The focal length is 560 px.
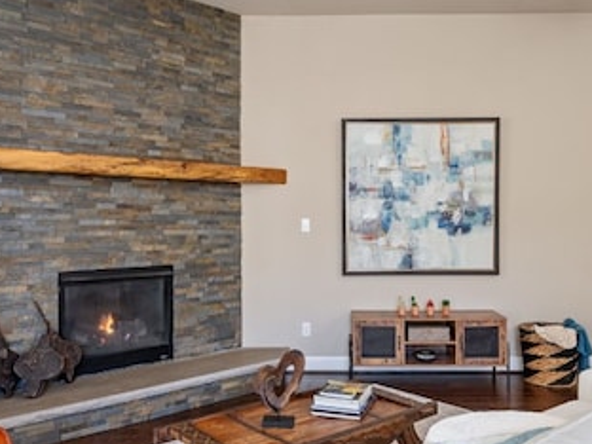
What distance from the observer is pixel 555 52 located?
4536mm

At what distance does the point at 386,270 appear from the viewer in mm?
4597

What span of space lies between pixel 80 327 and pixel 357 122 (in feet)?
8.56

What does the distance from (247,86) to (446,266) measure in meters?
2.21

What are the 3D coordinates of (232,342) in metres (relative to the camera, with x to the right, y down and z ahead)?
(-0.50, 0.98, 4.55)

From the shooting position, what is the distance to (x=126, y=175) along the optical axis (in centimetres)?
380

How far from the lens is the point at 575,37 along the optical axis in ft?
14.8

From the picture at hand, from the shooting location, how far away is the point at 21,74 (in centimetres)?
367

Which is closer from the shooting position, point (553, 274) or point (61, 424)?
point (61, 424)

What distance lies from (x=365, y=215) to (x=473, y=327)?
1.23 m

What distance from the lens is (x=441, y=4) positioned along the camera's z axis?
4356 mm

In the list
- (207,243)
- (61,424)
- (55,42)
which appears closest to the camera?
(61,424)

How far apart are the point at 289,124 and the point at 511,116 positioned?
72.2 inches

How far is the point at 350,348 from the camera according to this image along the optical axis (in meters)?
4.49

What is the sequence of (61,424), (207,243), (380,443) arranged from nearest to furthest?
(380,443), (61,424), (207,243)

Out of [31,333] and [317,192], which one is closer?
[31,333]

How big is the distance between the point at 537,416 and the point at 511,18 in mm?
3874

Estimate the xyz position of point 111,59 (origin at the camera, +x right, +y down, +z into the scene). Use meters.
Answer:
(-1.27, -1.12, 3.97)

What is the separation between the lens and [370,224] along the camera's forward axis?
4.61 m

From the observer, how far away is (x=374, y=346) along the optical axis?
168 inches

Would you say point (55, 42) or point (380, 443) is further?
point (55, 42)

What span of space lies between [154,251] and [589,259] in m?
3.47

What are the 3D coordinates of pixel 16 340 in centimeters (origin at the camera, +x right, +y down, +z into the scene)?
(-176, 75, 361)
